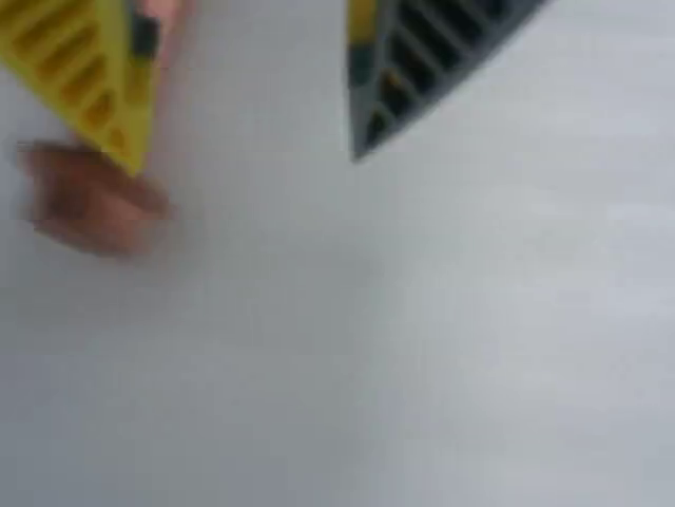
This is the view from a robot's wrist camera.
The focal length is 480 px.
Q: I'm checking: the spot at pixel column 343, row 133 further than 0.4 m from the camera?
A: No.
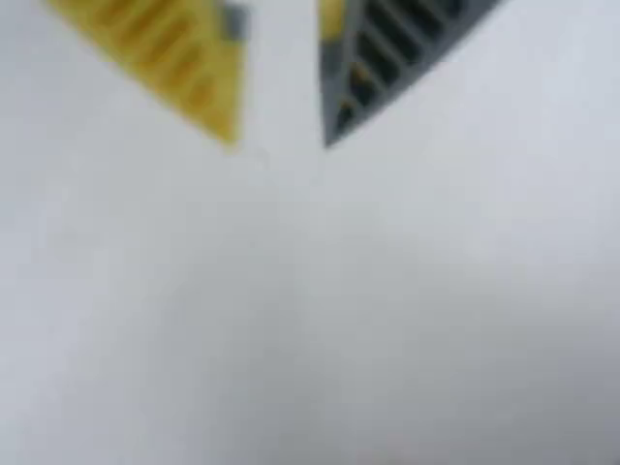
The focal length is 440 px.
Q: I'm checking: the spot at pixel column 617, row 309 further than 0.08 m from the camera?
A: Yes.
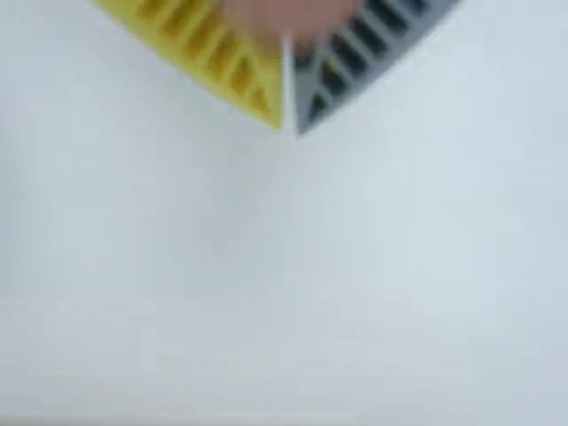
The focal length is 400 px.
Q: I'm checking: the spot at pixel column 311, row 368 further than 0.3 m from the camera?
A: No.
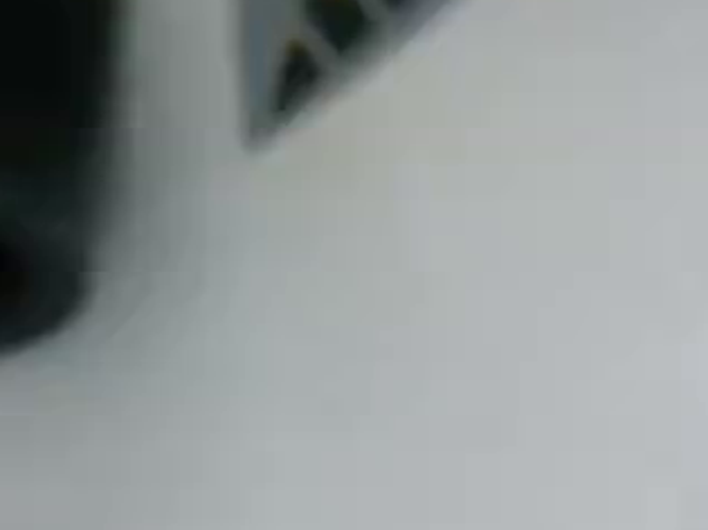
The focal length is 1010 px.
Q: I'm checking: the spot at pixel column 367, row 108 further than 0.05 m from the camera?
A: Yes.
